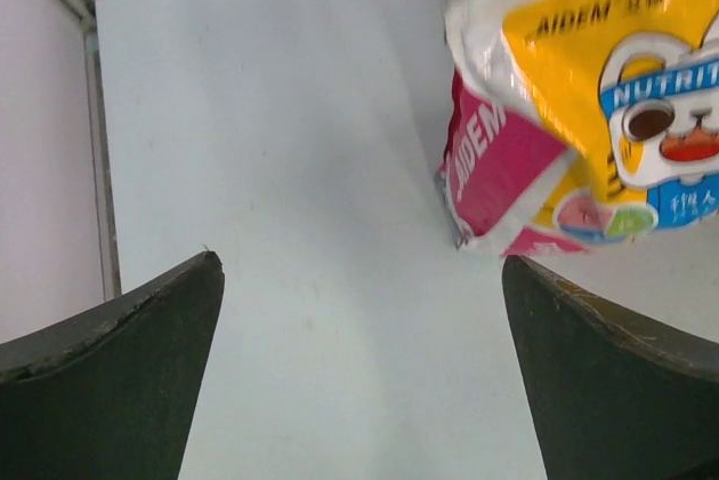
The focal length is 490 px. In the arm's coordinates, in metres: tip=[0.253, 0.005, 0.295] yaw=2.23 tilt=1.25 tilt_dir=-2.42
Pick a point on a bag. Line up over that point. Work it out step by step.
Bag: at (648, 50)
Spot straight below the gripper: (418, 346)
Offset right in the image ≈ 0.127 m
Offset up in the image ≈ 0.113 m
Image right, in the arm's axes = (cos(yaw), sin(yaw)) = (cos(2.23), sin(2.23)) = (-0.612, 0.790)
Image up, in the arm's axes = (-sin(yaw), cos(yaw)) = (-0.790, -0.612)
Move = offset right × image right + offset up × image up = 0.127 × (-0.612, 0.790) + 0.113 × (-0.790, -0.612) = (-0.167, 0.031) m
Goal = tip + move = (0.253, 0.005) + (-0.167, 0.031) = (0.086, 0.036) m
Distance to move = √((-0.167)² + 0.031²) = 0.170 m
Lined up before moving (within 0.02 m)? 0.170 ≥ 0.02, so no
